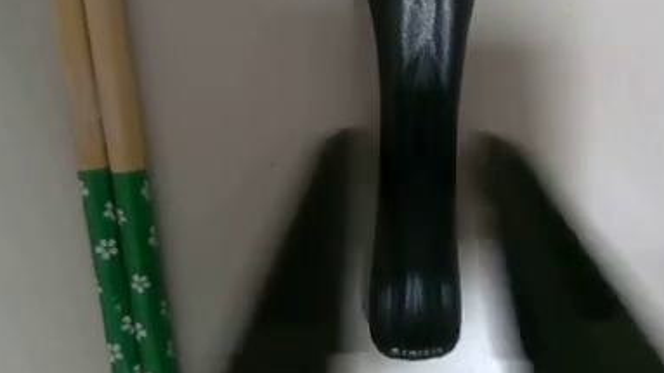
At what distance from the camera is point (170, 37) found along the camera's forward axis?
135 mm

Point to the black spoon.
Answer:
(413, 58)

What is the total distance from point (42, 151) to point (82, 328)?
0.152ft

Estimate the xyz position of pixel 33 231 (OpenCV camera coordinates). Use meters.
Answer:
(-0.073, 0.011, 0.147)

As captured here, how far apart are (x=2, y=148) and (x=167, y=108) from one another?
0.041m

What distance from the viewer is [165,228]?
0.486 ft

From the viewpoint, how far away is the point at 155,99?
139 mm

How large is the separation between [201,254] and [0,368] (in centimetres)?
5.9

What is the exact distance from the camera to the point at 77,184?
14.5 cm

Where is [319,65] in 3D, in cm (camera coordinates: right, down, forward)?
(-0.3, -2.9, 13.7)

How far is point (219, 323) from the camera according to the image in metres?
0.157

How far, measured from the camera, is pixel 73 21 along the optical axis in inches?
5.15

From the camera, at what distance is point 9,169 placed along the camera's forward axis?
14.3 cm

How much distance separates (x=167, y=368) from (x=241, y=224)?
0.130ft

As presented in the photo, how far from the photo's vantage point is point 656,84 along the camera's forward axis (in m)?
0.131
